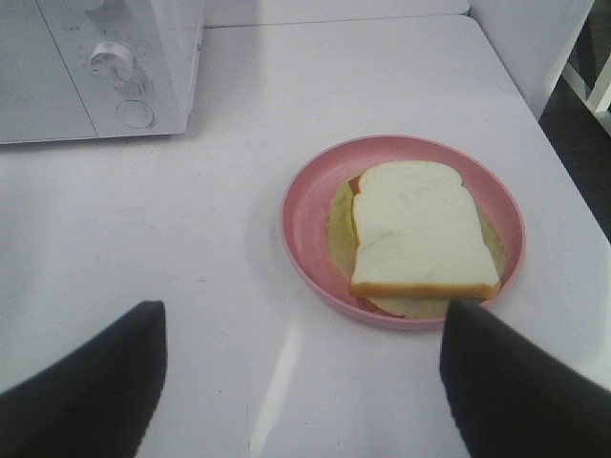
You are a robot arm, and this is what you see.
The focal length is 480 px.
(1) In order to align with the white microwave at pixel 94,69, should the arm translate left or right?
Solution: left
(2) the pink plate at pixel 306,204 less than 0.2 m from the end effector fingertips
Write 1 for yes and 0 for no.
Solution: 0
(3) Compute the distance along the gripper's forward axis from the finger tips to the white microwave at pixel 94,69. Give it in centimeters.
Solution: approx. 34.7 cm
